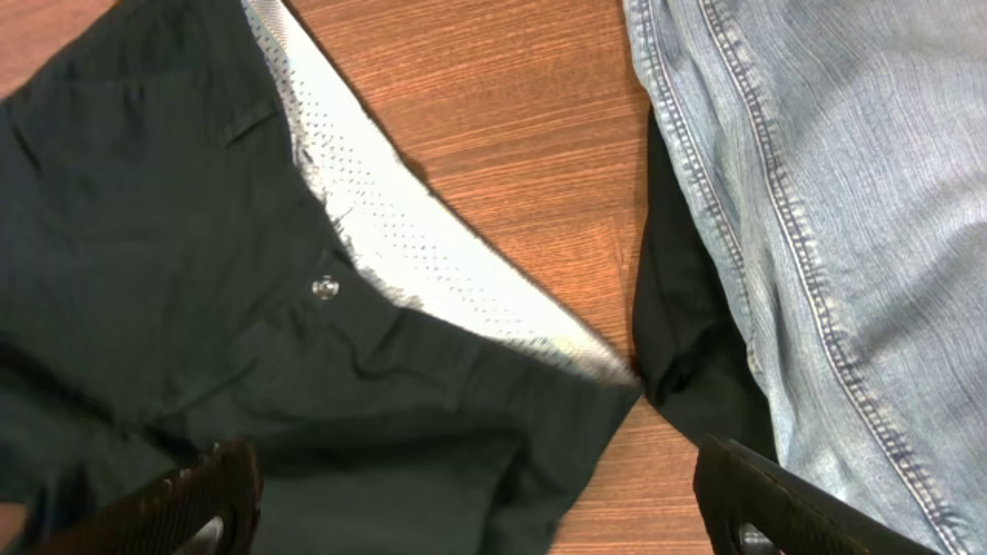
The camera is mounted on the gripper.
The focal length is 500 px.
how much left or right till im lined up with the jeans located at <818, 93>
Give it in cm.
right: 16.0
distance gripper fingertips→the button located at <324, 285> in cm?
25.5
Looking at the gripper, is the dark cloth located at <704, 392> off to its left or its right?
right
How far must the end effector move forward until its tips are level with the jeans located at <818, 93> in cm?
18.7
How far up or down in the gripper frame must the TCP shift to be aligned with the jeans located at <818, 93> in cm?
up: 5.2
